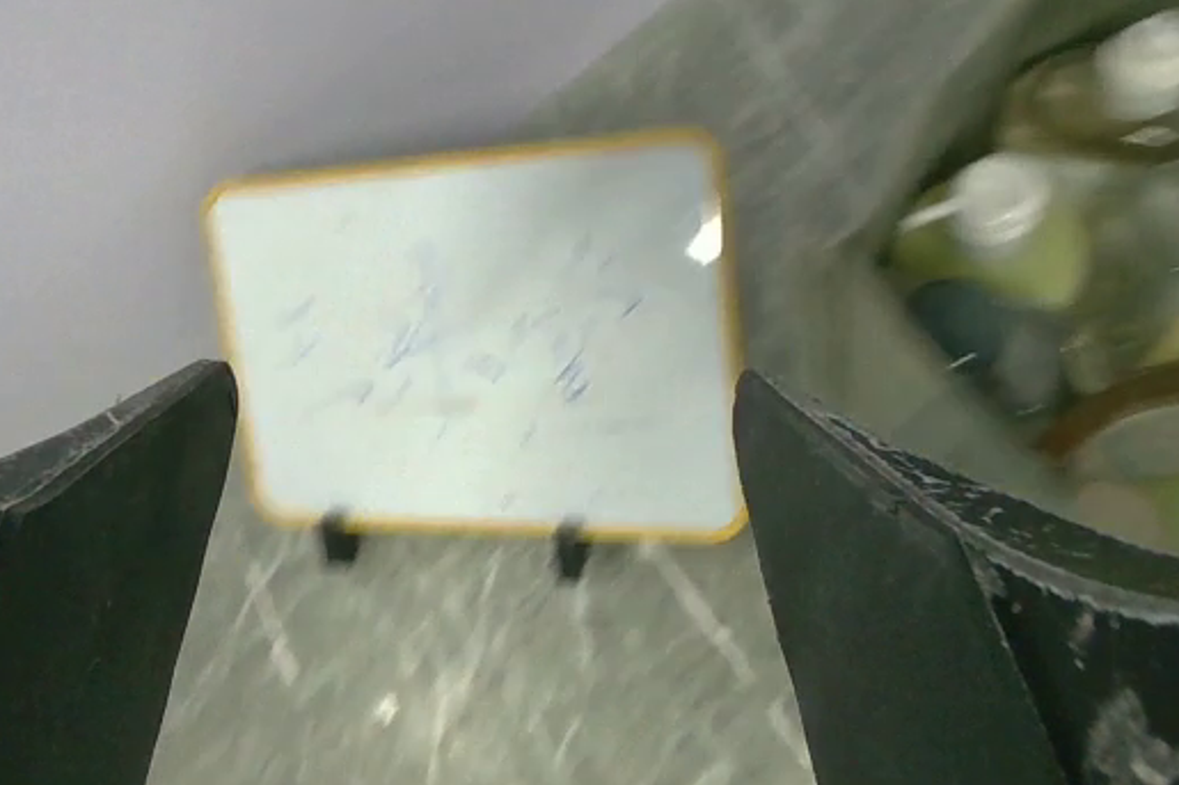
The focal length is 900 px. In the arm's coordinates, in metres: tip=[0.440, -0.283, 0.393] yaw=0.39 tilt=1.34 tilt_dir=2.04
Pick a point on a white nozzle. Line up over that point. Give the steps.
White nozzle: at (1157, 65)
Going straight down, the gripper lands at: (753, 610)
Error right in the picture ≈ 0.180 m
Error up in the picture ≈ 0.159 m
Picture right, in the arm's axes = (cos(yaw), sin(yaw)) = (cos(0.39), sin(0.39)) = (0.925, 0.380)
Picture up, in the arm's axes = (-sin(yaw), cos(yaw)) = (-0.380, 0.925)
Move = error right × picture right + error up × picture up = 0.180 × (0.925, 0.380) + 0.159 × (-0.380, 0.925) = (0.106, 0.215) m
Target = tip + move = (0.440, -0.283) + (0.106, 0.215) = (0.546, -0.068) m
Length of the move = √(0.106² + 0.215²) = 0.240 m
Already lined up (within 0.02 m)? 0.240 ≥ 0.02, so no
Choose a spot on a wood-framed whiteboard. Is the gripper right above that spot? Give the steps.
Wood-framed whiteboard: at (484, 339)
Going straight down, the gripper lands at: (753, 610)
Error right in the picture ≈ -0.116 m
Error up in the picture ≈ 0.133 m
Picture right, in the arm's axes = (cos(yaw), sin(yaw)) = (cos(0.39), sin(0.39)) = (0.925, 0.380)
Picture up, in the arm's axes = (-sin(yaw), cos(yaw)) = (-0.380, 0.925)
Move = error right × picture right + error up × picture up = -0.116 × (0.925, 0.380) + 0.133 × (-0.380, 0.925) = (-0.158, 0.079) m
Target = tip + move = (0.440, -0.283) + (-0.158, 0.079) = (0.282, -0.204) m
Length of the move = √((-0.158)² + 0.079²) = 0.177 m
Lined up (within 0.02 m)? 0.177 ≥ 0.02, so no
